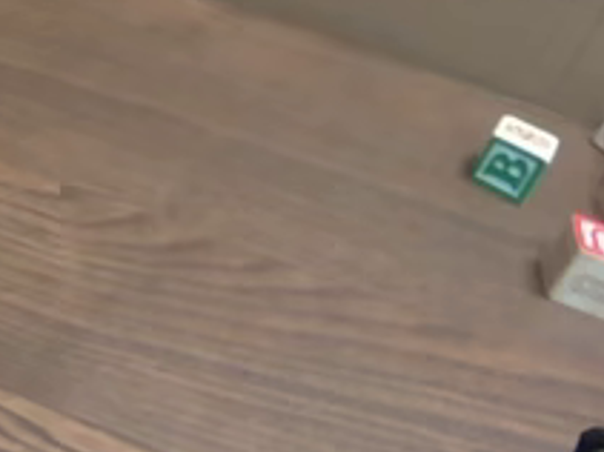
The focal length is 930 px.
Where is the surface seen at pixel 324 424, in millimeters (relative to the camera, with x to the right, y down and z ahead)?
(6, 71, 350)

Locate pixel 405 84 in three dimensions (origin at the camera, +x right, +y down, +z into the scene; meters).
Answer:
(0.061, -0.089, 0.606)

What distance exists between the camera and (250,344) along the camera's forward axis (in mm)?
367

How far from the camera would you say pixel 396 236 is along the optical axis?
466mm

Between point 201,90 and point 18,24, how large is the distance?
0.358ft

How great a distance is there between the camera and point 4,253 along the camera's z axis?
35.2 centimetres

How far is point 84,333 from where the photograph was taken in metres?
0.337

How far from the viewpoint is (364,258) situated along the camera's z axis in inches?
17.35

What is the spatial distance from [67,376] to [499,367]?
18.5 centimetres

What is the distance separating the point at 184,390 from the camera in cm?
33.5

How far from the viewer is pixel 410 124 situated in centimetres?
56.2

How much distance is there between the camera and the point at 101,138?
438 mm

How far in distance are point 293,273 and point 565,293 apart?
5.21 inches

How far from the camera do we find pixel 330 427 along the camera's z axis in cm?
35.0

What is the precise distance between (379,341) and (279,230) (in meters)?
0.069

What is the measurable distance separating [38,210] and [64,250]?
0.025 metres

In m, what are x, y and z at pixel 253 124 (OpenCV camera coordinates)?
(-0.027, -0.054, 0.499)

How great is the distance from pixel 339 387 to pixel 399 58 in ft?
1.051
